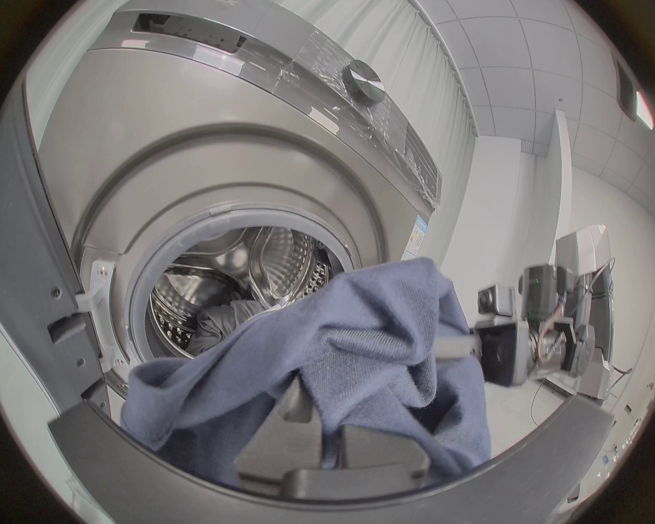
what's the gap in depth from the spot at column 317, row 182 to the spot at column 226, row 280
9.7in
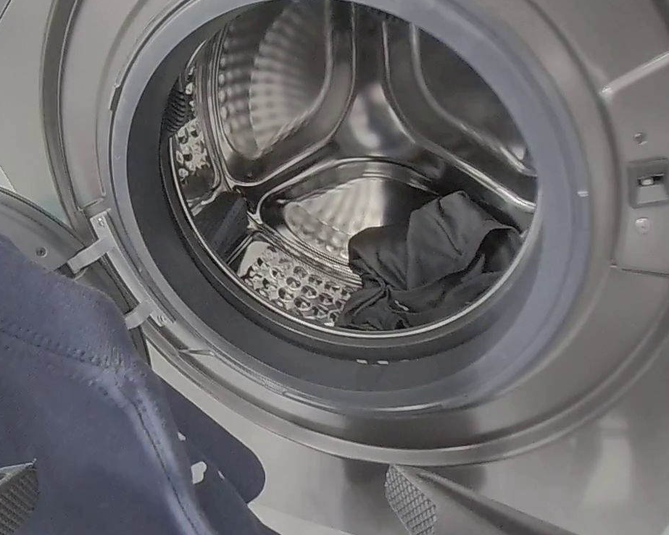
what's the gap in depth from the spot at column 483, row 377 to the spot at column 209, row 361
4.3in
